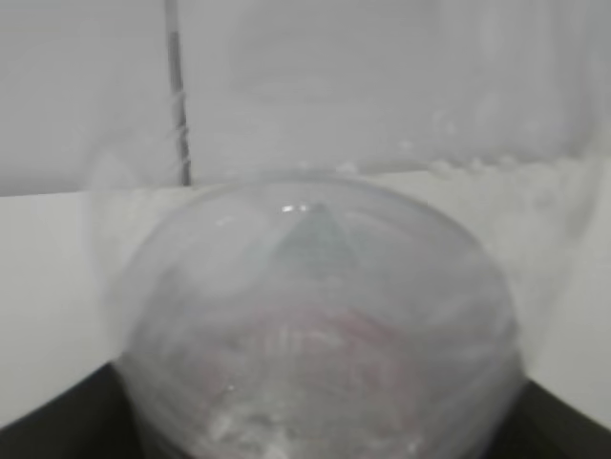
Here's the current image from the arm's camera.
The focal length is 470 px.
**Question:** Find the distance between point (349, 90) and the camera. Measure in centimeters. Leave out the unit.
**Answer:** 33.9

**Question:** Tell which is farther away: point (233, 57) or point (555, 59).
**Answer:** point (555, 59)

**Question:** Camera distance of point (541, 52)? Measure in centimeters. Leave out the unit.
**Answer:** 35.9

**Question:** For this image, is point (415, 95) less than 62 cm away from the camera? Write 1 for yes and 0 for no.
**Answer:** 1

